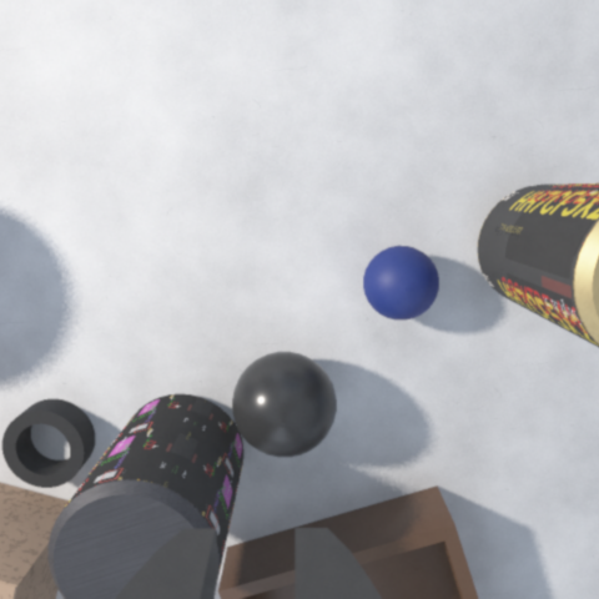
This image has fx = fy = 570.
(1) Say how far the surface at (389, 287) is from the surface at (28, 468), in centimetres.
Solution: 23.3 centimetres
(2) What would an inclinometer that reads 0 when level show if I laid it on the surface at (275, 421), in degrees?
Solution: 8 degrees
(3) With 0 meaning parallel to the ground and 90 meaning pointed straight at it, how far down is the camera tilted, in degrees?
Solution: 79 degrees
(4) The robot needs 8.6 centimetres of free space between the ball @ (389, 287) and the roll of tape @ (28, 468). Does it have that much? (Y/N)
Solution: Y
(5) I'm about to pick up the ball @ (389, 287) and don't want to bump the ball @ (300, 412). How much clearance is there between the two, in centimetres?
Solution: 4.2 centimetres
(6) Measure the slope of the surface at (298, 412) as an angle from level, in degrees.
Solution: 21 degrees
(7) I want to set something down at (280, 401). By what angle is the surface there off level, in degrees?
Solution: 24 degrees
